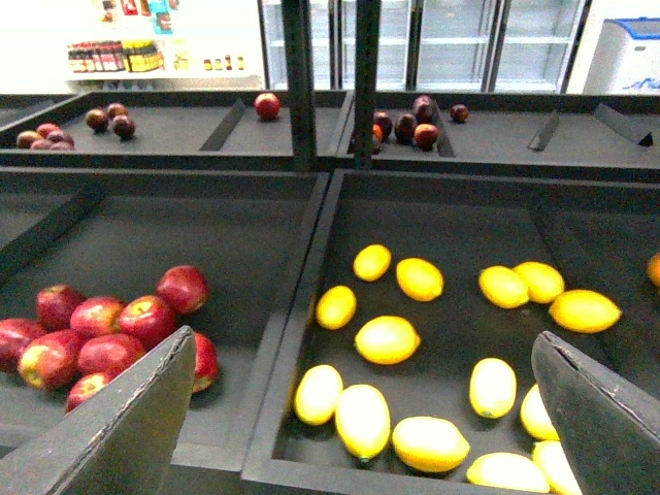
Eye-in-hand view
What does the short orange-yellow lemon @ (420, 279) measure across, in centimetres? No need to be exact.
8 cm
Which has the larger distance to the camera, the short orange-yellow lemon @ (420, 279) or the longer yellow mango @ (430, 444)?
the short orange-yellow lemon
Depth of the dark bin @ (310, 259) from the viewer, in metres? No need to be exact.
0.68 m
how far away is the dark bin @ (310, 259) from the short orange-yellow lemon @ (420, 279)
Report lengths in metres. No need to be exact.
0.19 m
